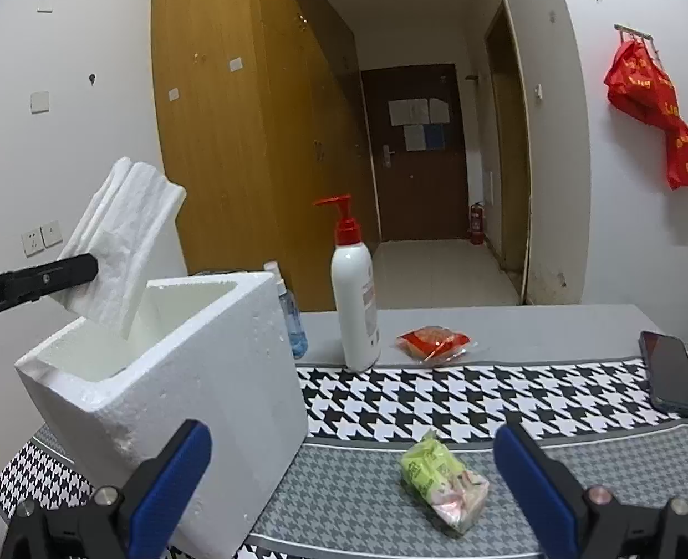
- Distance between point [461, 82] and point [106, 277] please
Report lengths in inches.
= 154.9
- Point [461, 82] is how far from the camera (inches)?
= 123.1
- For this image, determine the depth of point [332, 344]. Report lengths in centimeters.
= 46.1
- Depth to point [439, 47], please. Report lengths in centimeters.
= 303.2
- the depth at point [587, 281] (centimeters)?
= 110.0
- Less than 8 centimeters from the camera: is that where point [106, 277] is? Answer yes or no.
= no
